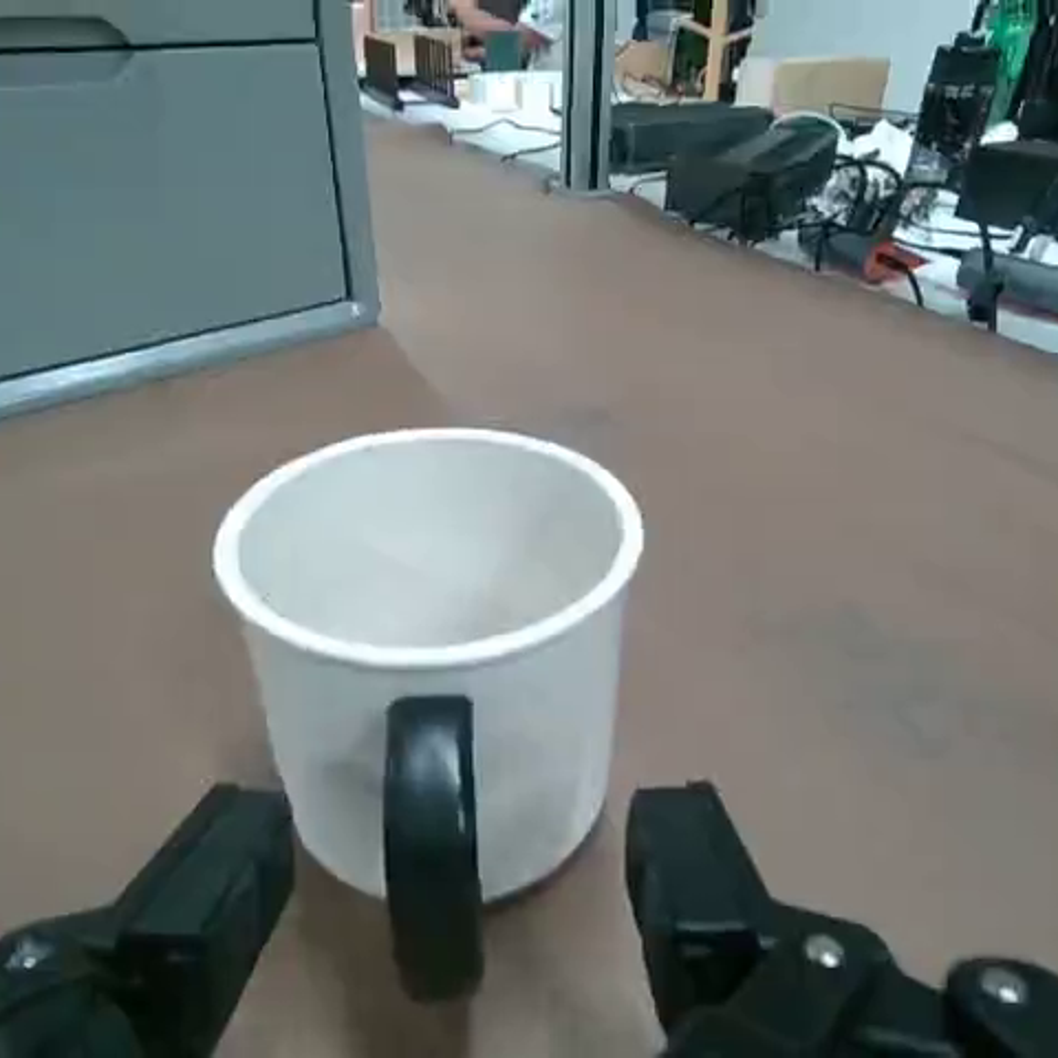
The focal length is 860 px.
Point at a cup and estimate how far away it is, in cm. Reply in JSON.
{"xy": [422, 583], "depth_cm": 24.7}
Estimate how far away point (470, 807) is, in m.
0.146
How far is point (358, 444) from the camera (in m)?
0.223
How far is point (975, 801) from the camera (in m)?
0.232
